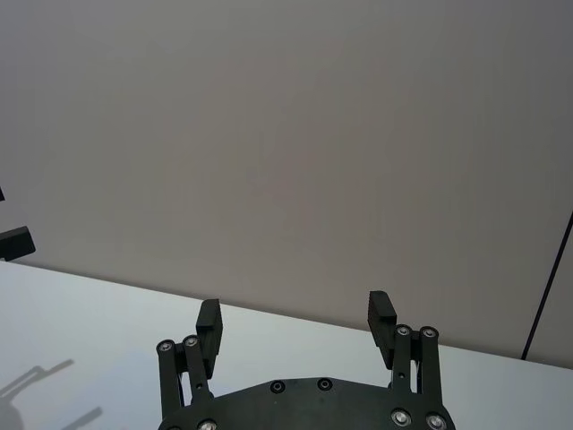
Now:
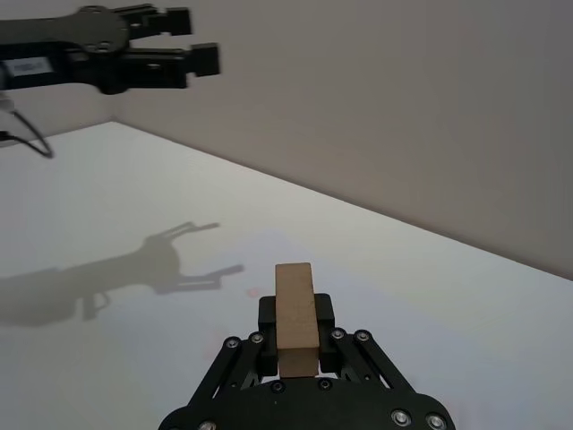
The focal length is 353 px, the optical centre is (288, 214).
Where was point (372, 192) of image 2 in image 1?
[231, 287]
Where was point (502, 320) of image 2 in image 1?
hidden
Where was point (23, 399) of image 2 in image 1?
out of view
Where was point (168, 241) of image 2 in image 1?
[8, 400]
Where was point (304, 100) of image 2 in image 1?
[153, 214]
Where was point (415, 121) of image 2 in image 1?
[253, 225]
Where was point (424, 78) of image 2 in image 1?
[252, 190]
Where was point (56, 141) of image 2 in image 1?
out of view
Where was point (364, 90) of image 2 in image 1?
[205, 202]
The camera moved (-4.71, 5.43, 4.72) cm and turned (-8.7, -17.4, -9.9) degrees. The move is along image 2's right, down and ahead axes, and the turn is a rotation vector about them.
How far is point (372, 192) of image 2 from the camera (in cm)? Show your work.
In image 1: (231, 287)
Lens distortion: small
Corrected for the turn = (231, 287) rotated by (8.7, 17.4, 9.9) degrees = (332, 231)
Disparity in x = 332 - 372 = -40 px
Pixels from centre = 332 - 288 = 44 px
Depth = (focal length * move right - pixels from centre * move ahead) / disparity = (353 * (-4.71) - 44 * 4.72) / (-40) = (-1662.63 - 207.68) / (-40) = -1870.31 / (-40) = 46.8 cm
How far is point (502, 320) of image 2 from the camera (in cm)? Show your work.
In image 1: hidden, so can't triangulate
Estimated depth ~ 31.3 cm
